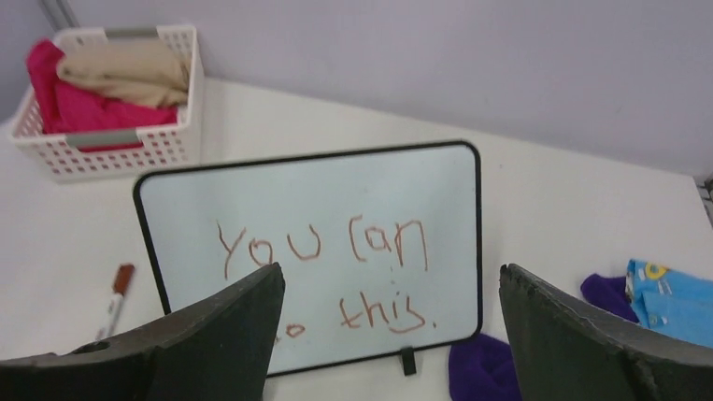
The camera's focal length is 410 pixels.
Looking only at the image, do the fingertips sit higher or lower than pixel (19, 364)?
higher
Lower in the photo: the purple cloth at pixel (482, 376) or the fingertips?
the purple cloth at pixel (482, 376)
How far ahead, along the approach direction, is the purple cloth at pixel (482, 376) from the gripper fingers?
2.2 in
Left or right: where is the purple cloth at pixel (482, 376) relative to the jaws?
right
